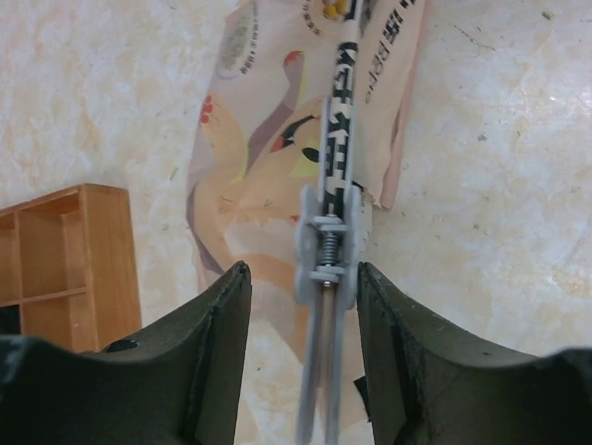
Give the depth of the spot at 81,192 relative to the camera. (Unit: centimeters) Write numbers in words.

thirty-two centimetres

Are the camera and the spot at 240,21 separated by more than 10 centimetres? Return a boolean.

true

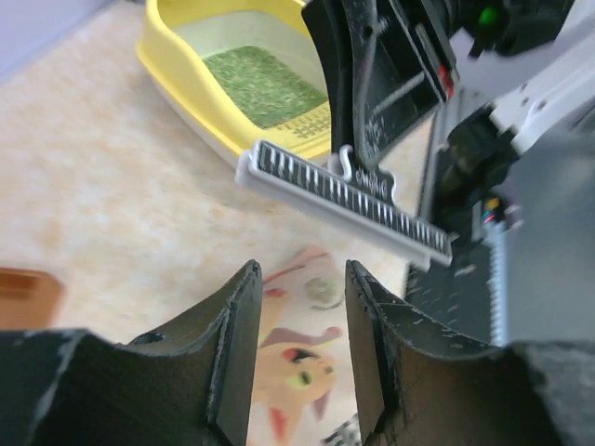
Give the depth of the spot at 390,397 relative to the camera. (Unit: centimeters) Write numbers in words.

seven centimetres

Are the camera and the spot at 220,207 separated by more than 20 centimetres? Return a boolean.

true

